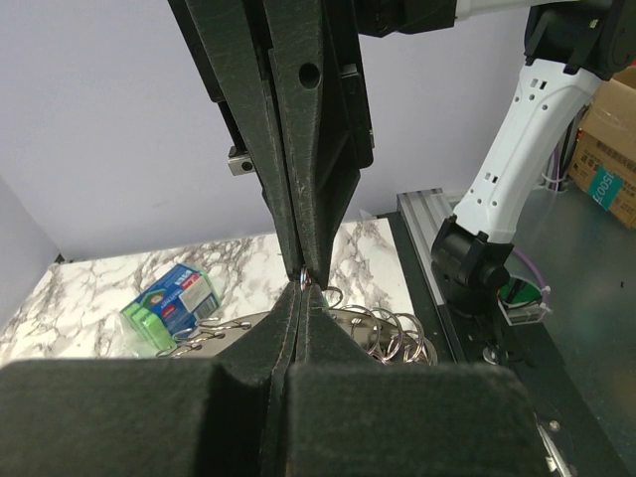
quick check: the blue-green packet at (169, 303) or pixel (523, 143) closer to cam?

pixel (523, 143)

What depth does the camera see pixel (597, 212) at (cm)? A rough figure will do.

about 68 cm

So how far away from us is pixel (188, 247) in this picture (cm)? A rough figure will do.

about 78 cm

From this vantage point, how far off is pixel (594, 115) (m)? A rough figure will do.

about 0.64 m

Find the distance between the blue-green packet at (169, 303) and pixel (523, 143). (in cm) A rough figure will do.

about 50 cm

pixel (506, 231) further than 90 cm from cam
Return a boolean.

false

